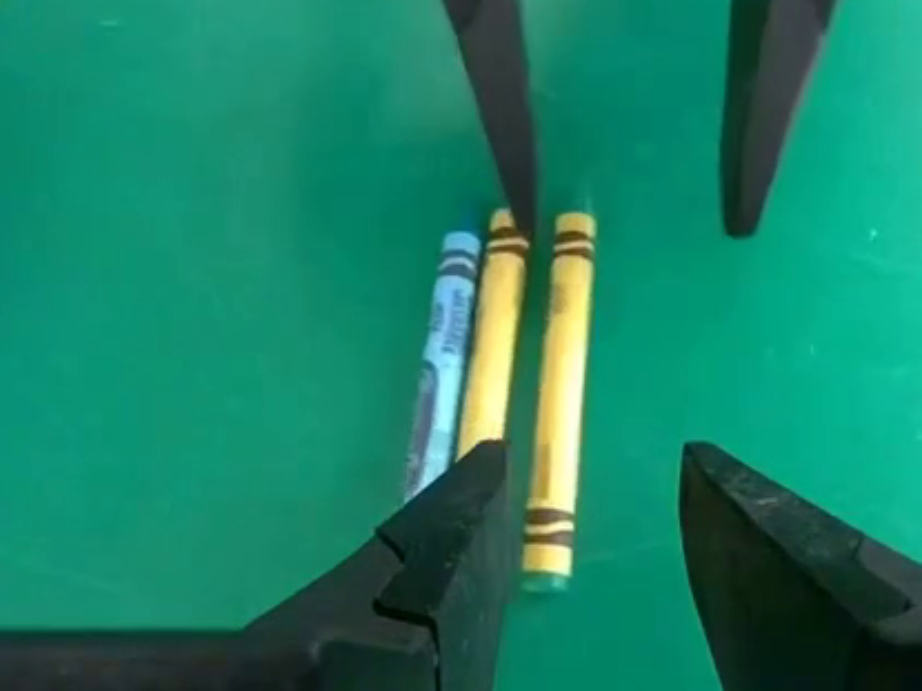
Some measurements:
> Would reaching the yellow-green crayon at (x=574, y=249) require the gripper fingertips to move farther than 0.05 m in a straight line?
yes
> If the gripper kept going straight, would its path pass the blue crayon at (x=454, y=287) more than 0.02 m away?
yes
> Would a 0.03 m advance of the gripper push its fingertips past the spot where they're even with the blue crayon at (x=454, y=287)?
no
